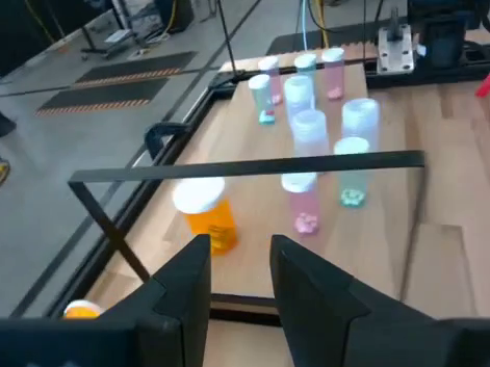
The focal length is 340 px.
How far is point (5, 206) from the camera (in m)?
2.143
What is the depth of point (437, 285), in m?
0.281
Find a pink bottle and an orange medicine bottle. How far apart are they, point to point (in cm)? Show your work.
Pink bottle: at (299, 182), depth ≈ 26.5 cm
Orange medicine bottle: at (200, 202), depth ≈ 27.3 cm
Difference across the image ≈ 8.0 cm
Depth difference = 27.3 - 26.5 = 0.8 cm
Distance = √(difference across the image² + depth difference²) = √(8.0² + 0.8²) = 8.0 cm
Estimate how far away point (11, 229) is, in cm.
193.4
